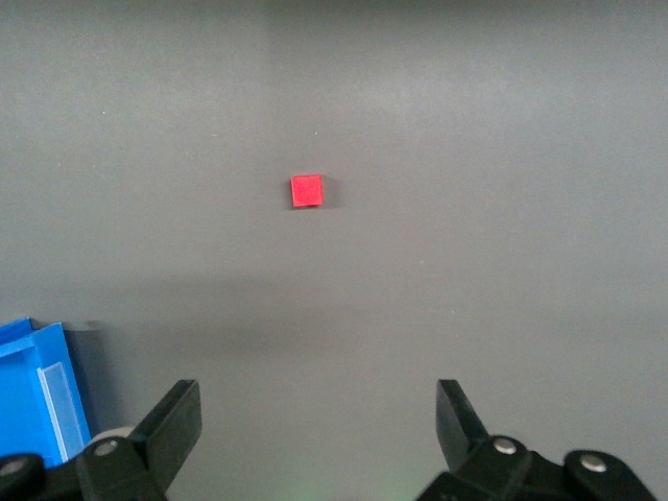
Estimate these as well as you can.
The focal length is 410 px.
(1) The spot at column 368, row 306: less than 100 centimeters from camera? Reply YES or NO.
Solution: YES
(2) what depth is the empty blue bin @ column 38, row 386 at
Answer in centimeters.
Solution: 53.3 centimeters
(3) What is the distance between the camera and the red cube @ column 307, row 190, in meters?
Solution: 0.521 meters
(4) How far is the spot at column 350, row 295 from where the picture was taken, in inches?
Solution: 22.2 inches
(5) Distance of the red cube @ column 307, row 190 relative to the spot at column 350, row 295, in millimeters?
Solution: 157 millimeters
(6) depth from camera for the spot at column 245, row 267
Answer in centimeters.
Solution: 55.4 centimeters
